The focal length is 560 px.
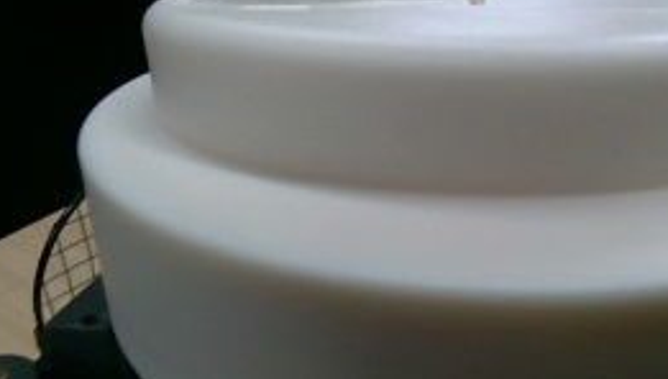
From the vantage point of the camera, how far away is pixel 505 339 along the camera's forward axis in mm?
47

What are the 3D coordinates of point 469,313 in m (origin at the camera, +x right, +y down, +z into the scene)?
(0.012, 0.011, 0.047)

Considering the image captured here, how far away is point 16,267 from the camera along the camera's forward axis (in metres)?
0.49

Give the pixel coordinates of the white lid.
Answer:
(490, 211)

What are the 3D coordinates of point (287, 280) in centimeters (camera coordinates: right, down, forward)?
(-0.4, 0.8, 5.1)

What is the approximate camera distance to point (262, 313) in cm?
5.3

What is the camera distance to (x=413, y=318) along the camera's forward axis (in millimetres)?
48

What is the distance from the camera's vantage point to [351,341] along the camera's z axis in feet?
0.17

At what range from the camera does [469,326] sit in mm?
48

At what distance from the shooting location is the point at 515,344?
47 mm

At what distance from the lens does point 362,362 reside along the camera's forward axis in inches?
2.00
